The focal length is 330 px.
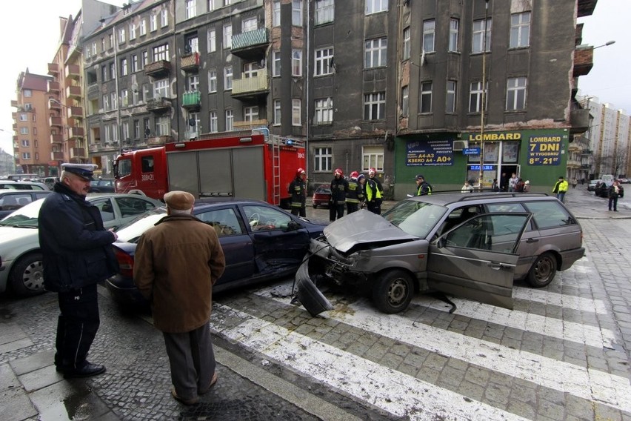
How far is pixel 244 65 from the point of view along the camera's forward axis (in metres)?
26.5

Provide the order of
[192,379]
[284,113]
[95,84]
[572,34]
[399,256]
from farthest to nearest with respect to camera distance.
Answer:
1. [95,84]
2. [284,113]
3. [572,34]
4. [399,256]
5. [192,379]

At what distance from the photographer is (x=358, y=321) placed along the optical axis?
424cm

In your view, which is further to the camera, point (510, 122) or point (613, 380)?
point (510, 122)

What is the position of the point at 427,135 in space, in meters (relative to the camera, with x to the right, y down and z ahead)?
(6.73, -4.51, 19.78)

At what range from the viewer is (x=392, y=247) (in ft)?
14.4

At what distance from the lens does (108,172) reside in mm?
37906

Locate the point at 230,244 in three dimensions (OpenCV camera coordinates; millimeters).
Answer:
(-1231, 500, 4789)

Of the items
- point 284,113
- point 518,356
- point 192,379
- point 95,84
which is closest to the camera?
point 192,379

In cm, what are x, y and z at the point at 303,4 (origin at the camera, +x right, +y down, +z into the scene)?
(-86, -1442, 2316)

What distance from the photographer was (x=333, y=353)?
3527mm

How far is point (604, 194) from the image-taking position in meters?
29.6

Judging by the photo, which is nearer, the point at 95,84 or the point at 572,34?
the point at 572,34

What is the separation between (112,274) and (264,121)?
75.7 ft

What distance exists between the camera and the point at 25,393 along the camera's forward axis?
2.85 metres

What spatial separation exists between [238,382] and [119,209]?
543 centimetres

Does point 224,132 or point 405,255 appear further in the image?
point 224,132

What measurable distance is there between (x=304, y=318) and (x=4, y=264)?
4366mm

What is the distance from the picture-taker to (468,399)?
282 centimetres

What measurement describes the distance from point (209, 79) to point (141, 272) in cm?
2969

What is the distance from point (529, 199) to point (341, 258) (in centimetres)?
361

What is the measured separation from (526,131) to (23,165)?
87657mm

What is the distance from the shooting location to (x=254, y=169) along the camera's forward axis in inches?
456
